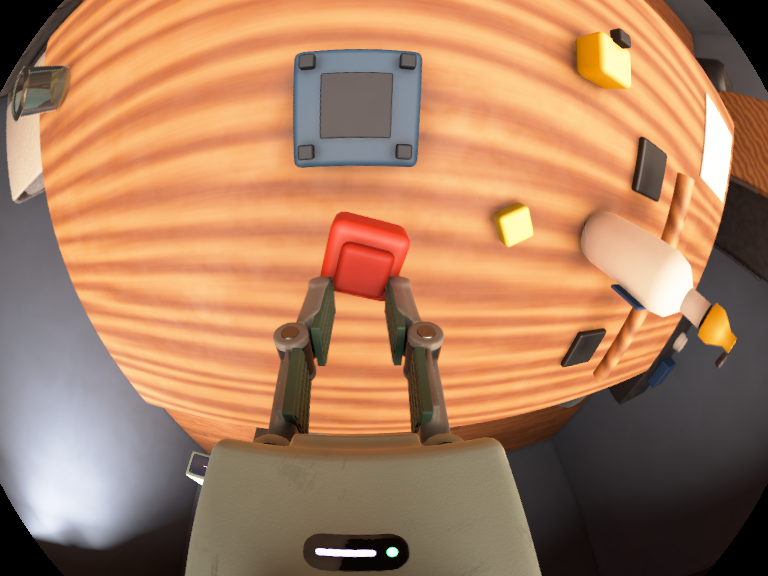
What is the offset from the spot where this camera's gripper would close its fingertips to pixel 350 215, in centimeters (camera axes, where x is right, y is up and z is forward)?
(-0.5, 5.1, 0.2)

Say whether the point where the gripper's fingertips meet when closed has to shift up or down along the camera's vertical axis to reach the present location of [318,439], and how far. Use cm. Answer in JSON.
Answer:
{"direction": "down", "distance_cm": 2.5}

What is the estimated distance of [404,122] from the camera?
0.557 ft

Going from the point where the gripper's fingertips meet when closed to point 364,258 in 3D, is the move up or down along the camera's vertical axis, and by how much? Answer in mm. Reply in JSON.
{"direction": "up", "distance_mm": 26}

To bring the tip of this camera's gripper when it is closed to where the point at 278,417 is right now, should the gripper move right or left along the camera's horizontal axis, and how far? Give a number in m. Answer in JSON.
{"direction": "left", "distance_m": 0.021}

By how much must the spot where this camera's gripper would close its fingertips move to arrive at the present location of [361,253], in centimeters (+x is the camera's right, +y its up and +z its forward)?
(0.2, 2.8, -1.0)

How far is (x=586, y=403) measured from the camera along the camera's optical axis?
2.20m

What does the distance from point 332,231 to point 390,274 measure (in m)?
0.04

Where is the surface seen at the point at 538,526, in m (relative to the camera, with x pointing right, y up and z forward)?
(1.783, -2.752, 1.692)

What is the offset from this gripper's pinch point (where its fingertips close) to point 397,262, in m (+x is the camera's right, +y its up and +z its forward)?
(0.020, 0.025, 0.004)

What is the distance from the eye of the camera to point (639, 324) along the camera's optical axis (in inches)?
10.07

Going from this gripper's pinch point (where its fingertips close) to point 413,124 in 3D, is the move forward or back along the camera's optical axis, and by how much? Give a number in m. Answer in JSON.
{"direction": "forward", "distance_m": 0.035}

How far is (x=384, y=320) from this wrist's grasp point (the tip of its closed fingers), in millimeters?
186

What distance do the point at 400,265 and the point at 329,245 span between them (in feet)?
0.13

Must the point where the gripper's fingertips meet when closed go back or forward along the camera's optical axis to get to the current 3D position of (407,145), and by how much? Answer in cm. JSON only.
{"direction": "forward", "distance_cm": 3.6}

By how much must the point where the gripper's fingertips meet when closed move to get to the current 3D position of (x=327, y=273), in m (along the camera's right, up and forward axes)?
(-0.018, 0.020, 0.005)

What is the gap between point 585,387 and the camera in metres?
0.49

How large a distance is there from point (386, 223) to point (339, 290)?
0.151 ft

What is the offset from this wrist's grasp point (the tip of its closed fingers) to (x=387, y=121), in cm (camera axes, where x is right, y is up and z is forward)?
(1.5, 13.6, 3.1)

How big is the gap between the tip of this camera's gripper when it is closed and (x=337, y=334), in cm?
20.2
